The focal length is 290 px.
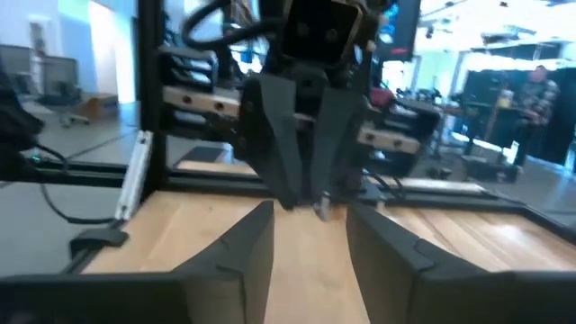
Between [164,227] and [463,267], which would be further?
[164,227]

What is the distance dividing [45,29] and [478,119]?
19.927 ft

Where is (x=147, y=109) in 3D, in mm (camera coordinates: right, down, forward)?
(-224, -89, 471)

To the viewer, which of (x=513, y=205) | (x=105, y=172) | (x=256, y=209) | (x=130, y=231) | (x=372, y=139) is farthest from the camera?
(x=513, y=205)

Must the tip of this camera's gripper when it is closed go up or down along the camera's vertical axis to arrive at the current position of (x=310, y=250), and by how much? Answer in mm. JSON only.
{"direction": "down", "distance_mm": 97}

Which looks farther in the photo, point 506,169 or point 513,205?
point 506,169

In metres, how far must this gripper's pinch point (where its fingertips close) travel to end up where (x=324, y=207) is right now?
0.42

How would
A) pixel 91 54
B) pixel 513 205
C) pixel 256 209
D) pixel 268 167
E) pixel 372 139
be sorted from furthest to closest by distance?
pixel 91 54
pixel 513 205
pixel 372 139
pixel 268 167
pixel 256 209

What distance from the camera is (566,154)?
146.03 inches

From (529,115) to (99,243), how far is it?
4825 mm

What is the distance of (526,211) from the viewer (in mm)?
580

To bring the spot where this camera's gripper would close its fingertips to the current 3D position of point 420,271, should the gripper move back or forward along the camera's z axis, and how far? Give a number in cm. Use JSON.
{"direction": "back", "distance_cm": 4.8}

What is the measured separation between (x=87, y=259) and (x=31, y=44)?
4943mm

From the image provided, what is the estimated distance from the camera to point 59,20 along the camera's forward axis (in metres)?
4.00

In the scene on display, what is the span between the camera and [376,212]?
95 millimetres

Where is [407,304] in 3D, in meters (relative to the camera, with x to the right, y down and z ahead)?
(0.028, 0.032, 0.066)

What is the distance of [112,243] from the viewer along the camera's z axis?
353mm

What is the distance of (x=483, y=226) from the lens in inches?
20.38

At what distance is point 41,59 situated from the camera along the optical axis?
3632 millimetres

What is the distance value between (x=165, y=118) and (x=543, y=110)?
495.6cm

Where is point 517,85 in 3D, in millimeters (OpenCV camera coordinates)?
(3052, -1035, 3817)

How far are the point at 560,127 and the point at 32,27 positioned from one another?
272.85 inches

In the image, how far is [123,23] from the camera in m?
4.75

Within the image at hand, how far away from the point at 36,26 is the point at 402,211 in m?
5.14

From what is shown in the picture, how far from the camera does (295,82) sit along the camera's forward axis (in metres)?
0.17

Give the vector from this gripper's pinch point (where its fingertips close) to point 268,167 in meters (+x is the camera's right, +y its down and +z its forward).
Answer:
(-0.019, -0.017, 0.040)

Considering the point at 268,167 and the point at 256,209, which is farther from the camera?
the point at 268,167
